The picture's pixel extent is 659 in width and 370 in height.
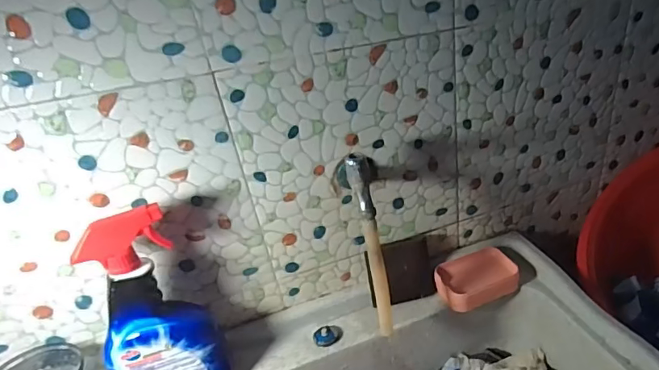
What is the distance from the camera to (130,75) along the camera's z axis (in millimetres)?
536

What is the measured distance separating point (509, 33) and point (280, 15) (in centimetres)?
30.6

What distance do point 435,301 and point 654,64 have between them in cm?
53.5

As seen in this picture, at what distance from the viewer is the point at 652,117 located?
2.524ft

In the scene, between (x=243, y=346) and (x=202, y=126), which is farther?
(x=243, y=346)

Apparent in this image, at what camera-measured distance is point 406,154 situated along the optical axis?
66.5 centimetres

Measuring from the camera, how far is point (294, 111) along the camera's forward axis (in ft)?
1.962

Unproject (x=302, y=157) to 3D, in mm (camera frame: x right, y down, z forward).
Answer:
(-31, -33, 625)

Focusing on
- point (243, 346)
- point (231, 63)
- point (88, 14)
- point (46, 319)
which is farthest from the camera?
point (243, 346)

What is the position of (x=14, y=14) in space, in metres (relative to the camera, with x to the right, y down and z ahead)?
(-0.272, -0.147, 0.493)

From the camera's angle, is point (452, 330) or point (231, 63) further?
point (452, 330)

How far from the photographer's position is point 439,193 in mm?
712

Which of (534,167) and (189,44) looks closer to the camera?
(189,44)

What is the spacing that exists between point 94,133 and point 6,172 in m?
0.092

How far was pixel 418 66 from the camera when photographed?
0.614 meters

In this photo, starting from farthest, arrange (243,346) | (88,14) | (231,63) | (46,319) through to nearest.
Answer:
1. (243,346)
2. (46,319)
3. (231,63)
4. (88,14)

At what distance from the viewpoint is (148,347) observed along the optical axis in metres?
0.578

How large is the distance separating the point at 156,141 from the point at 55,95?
9.6cm

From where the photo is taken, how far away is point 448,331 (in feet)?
2.342

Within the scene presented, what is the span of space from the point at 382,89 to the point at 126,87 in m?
0.285

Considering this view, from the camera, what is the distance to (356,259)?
0.720 m

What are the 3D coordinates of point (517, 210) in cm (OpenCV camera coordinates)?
(32.7, 4.4, 77.1)

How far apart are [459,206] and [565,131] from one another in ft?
0.714
